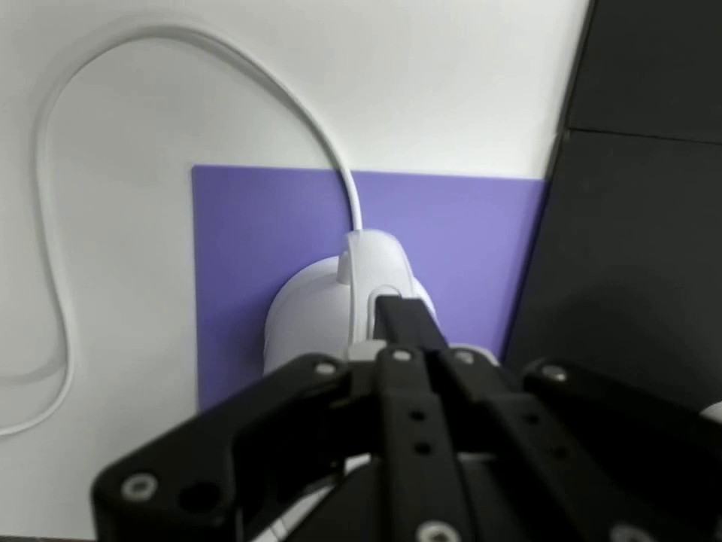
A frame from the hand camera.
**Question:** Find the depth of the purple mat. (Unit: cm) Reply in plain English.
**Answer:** Roughly 41.0cm.

